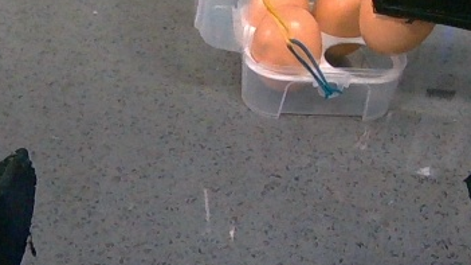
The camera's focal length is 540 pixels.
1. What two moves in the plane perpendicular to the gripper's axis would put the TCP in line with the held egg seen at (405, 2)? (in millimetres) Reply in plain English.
The sideways and vertical offset from the gripper's axis to the held egg seen at (405, 2) is 97 millimetres to the right and 46 millimetres down.
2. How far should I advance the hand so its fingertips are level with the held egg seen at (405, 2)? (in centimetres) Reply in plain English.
In the pointing direction, the distance still to close between the jaws and the held egg seen at (405, 2) is 17.9 centimetres.
